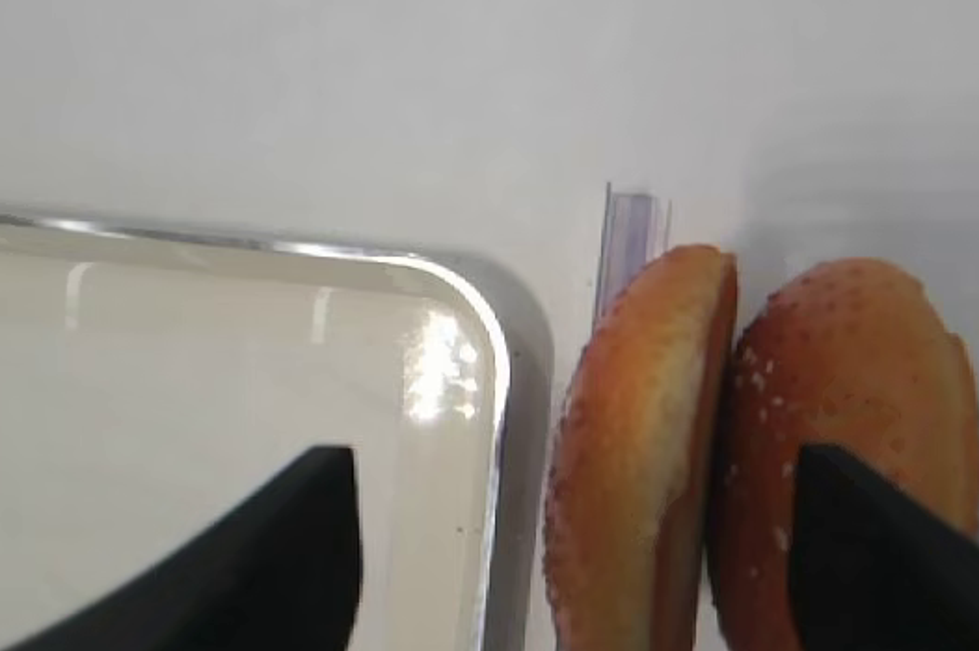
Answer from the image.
Distance, please: fingertips to the bun at pixel (622, 531). I need it in millimeters.

~22 mm

